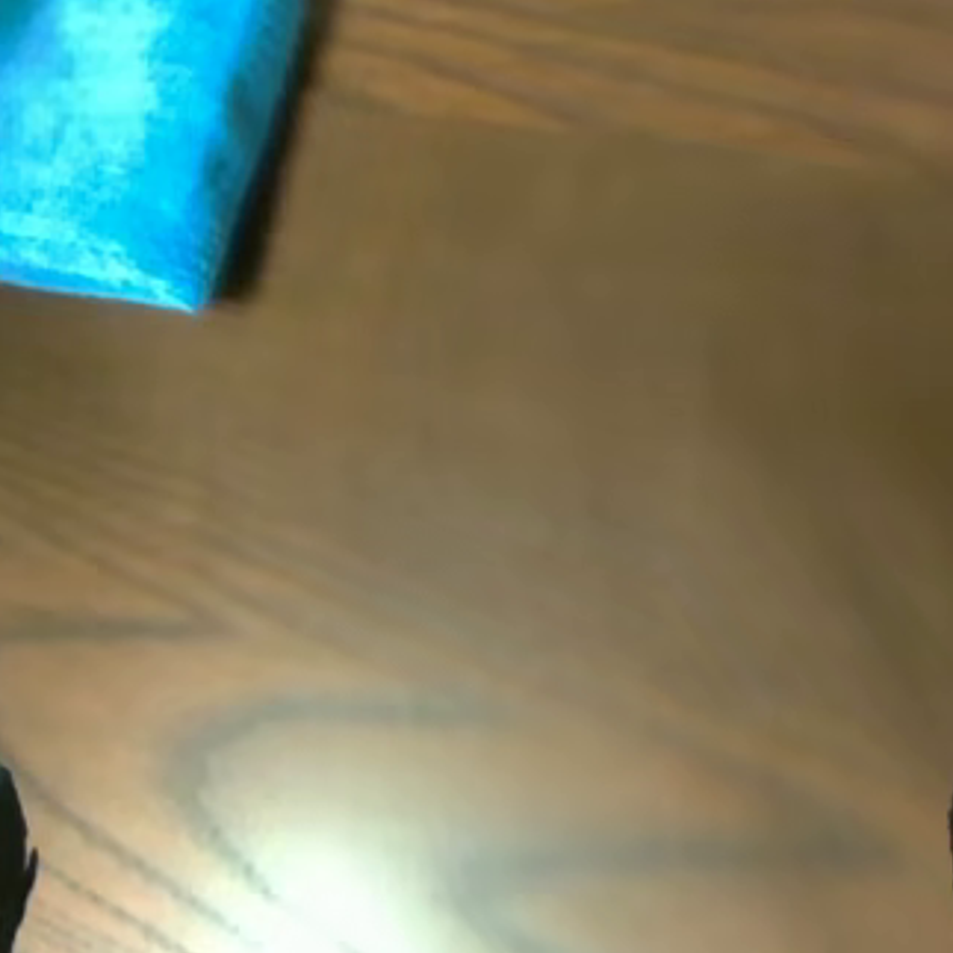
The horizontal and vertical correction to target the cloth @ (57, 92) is 0.135 m left and 0.056 m up.
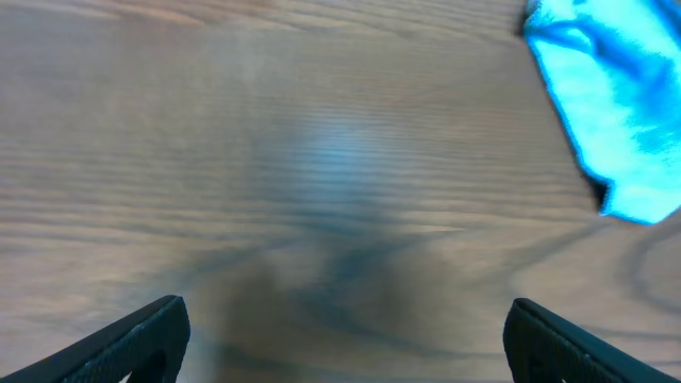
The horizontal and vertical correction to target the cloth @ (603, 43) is 0.243 m right and 0.057 m up.
